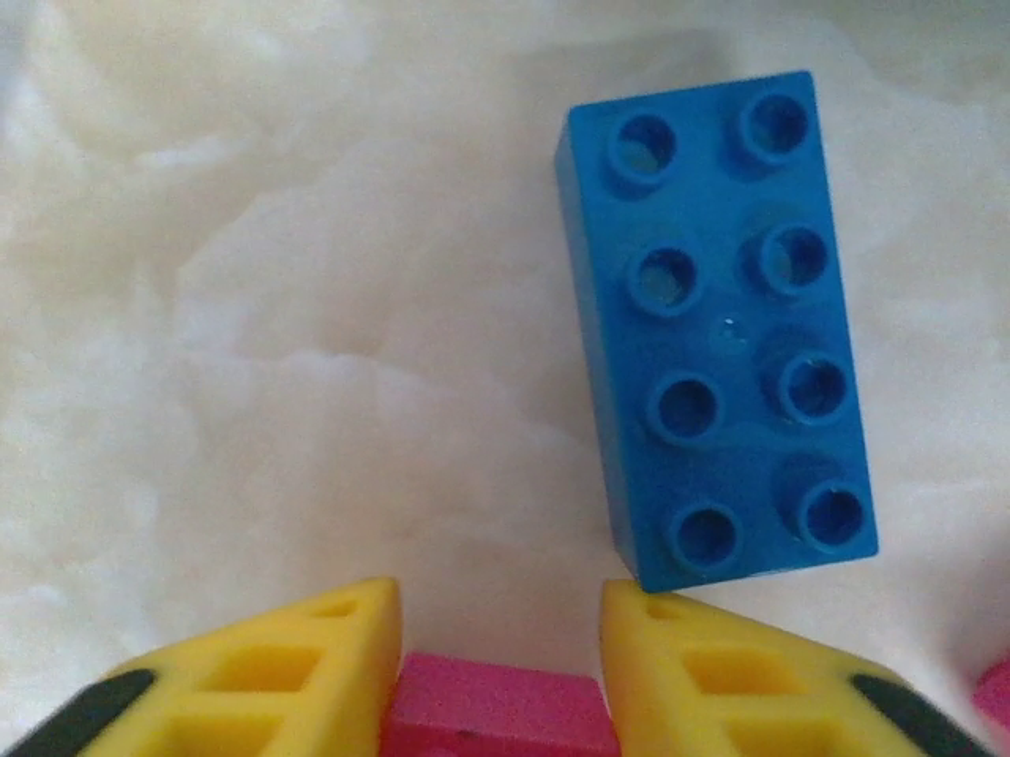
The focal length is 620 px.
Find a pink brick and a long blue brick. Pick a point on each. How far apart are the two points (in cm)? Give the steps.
Pink brick: at (458, 708), depth ~ 8.5 cm
Long blue brick: at (696, 201), depth ~ 7.7 cm
Difference in the image plane ~ 7.4 cm
Depth difference = 8.5 - 7.7 = 0.8 cm
Straight-line distance = sqrt(difference in the image plane**2 + depth difference**2) = sqrt(7.4**2 + 0.8**2) = 7.4 cm
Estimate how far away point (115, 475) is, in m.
0.10
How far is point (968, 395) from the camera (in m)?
0.10
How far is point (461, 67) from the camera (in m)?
0.10
